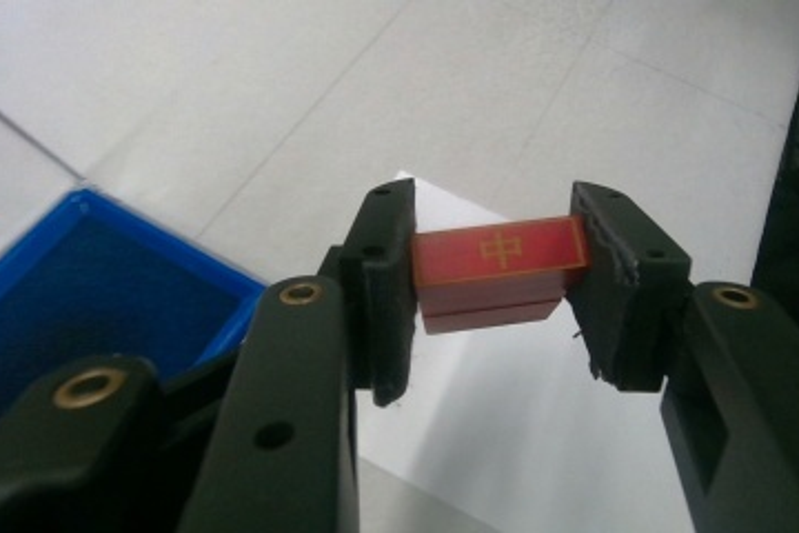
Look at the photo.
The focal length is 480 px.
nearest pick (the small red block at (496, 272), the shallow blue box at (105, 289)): small red block
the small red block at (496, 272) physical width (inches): 1.4
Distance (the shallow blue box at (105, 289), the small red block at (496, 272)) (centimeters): 13.7
